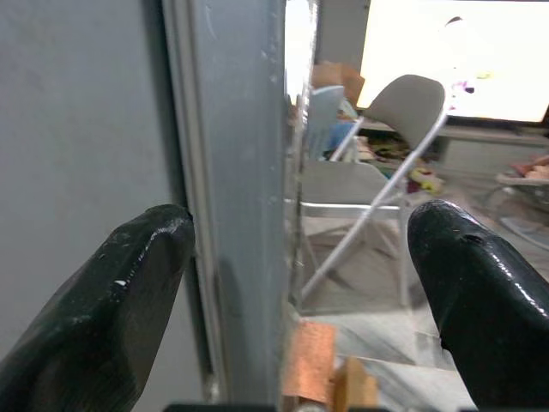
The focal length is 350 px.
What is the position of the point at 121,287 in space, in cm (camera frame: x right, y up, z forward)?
(-2.8, -1.5, 6.3)

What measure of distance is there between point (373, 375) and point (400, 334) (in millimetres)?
174

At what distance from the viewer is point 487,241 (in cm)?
7.2

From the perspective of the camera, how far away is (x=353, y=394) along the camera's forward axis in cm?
86.0

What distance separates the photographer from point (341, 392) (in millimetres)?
864

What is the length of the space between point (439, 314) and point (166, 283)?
6.5 cm

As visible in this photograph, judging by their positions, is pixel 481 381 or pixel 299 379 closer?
pixel 481 381

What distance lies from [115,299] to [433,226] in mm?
71

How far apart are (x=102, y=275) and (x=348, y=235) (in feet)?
3.20

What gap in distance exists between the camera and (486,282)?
0.07 metres

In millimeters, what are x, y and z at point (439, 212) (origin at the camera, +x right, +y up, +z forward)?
(42, -2, 89)

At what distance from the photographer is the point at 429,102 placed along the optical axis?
0.97 meters

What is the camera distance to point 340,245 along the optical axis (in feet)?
3.35

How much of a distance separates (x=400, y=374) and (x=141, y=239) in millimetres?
1067

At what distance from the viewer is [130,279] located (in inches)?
2.55

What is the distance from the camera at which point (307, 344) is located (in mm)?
846

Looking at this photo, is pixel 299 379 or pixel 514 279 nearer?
pixel 514 279

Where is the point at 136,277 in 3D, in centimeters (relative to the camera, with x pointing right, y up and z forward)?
(-2.7, -1.4, 6.7)

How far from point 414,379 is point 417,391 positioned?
0.106 ft

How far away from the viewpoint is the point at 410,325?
1100mm

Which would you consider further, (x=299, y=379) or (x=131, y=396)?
(x=299, y=379)
